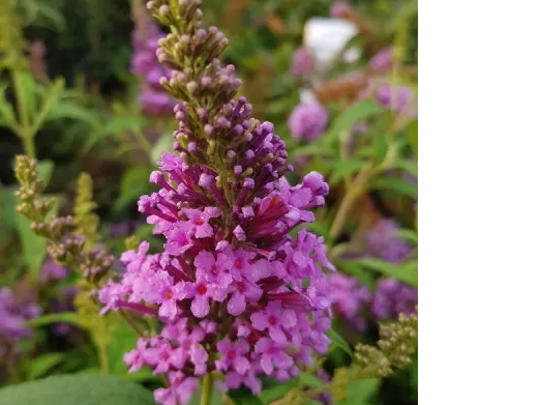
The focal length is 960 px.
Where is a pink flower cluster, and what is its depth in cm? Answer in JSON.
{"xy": [228, 273], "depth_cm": 25.8}
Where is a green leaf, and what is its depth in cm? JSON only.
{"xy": [60, 400], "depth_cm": 30.4}
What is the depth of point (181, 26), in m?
0.245
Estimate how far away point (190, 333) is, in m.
0.276
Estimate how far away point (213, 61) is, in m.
0.247
